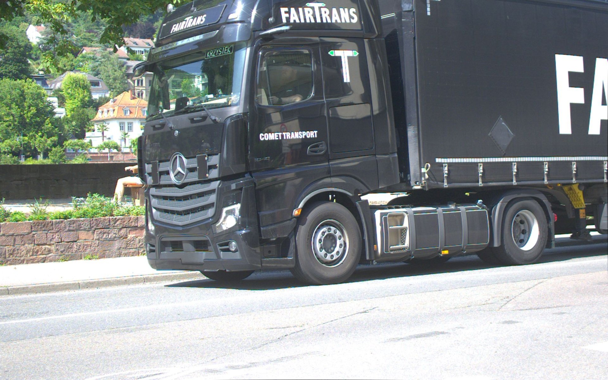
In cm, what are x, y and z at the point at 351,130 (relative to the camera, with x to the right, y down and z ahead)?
(62, -70, 1379)

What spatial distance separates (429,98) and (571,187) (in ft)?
11.9

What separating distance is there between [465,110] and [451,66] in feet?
2.06

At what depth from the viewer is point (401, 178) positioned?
14.0m

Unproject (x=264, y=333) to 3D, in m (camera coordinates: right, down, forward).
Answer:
(-0.33, 1.30, 9.65)

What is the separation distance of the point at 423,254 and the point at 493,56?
307 cm

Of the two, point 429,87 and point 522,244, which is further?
point 522,244

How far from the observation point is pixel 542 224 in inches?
638

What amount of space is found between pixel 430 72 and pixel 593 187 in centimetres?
406

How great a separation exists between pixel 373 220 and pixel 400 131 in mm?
1293

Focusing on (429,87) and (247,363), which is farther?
(429,87)

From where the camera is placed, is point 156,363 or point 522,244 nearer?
point 156,363

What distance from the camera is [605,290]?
12.2m

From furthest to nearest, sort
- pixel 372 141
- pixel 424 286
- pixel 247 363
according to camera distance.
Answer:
pixel 372 141 → pixel 424 286 → pixel 247 363

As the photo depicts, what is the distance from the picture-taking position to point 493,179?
1515 centimetres

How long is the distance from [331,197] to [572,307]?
3483 millimetres

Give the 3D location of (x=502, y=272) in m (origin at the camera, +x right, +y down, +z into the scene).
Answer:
(2.71, 1.16, 14.68)

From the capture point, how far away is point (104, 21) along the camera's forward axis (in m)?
24.1

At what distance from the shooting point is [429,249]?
14397 millimetres

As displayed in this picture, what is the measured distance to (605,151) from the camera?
17046 mm

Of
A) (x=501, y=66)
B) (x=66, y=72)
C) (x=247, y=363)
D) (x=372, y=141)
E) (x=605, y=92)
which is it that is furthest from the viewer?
(x=66, y=72)

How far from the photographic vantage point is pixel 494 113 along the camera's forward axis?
49.8 feet

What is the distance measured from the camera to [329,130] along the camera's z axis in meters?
13.6
